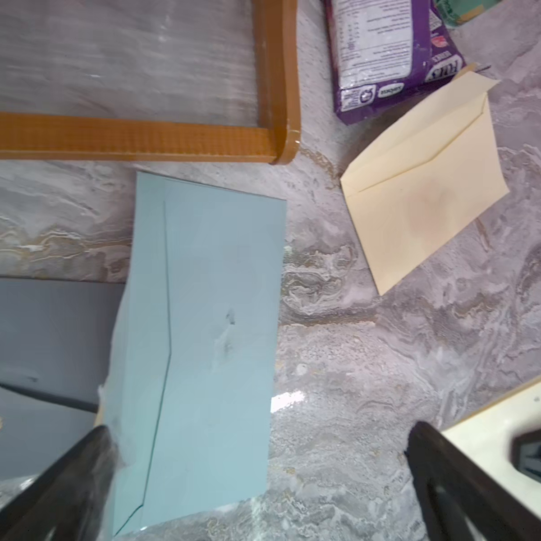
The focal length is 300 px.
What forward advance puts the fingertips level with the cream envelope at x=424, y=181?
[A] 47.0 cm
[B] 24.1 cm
[B] 24.1 cm
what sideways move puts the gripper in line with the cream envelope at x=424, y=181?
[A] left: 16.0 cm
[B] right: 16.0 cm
[B] right: 16.0 cm
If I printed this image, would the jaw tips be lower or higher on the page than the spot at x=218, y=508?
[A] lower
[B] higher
[B] higher
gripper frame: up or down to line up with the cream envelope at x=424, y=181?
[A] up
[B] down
[A] up
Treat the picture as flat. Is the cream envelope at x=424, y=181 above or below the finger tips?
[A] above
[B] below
[A] above
